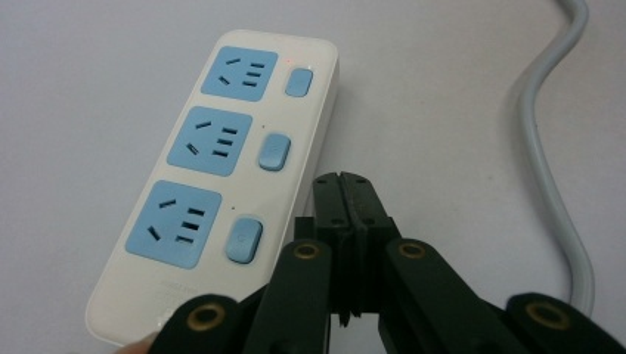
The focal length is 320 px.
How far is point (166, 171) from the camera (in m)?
0.149
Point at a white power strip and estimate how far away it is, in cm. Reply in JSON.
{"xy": [207, 232], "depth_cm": 13.5}
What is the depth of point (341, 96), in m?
0.195
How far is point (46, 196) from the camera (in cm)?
18.2
